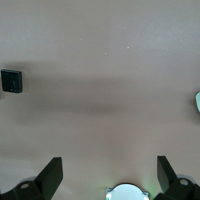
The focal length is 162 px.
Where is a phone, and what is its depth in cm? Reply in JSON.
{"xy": [11, 80], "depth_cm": 60.0}
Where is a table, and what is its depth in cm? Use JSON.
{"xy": [110, 175], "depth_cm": 70.6}
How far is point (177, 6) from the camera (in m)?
0.50
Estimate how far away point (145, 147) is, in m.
0.65
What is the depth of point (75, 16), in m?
0.54
